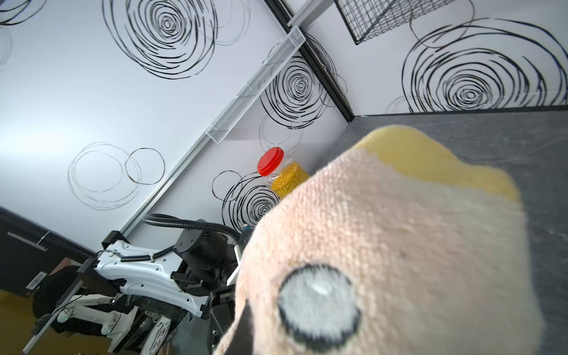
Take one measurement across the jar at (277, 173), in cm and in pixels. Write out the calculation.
Real size ≈ 12.7 cm
Opposite edges: (266, 184), (294, 159)
Size in the image = √((294 - 266)² + (184 - 159)²) = 38 px
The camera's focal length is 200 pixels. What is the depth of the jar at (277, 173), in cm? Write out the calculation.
Distance = focal length · real size / size in the image = 200 · 12.7 / 38 = 66.8 cm
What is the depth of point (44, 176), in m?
0.59
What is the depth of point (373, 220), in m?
0.06
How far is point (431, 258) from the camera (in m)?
0.06
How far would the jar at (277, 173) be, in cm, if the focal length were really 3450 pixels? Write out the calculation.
Distance = focal length · real size / size in the image = 3450 · 12.7 / 38 = 1153.0 cm
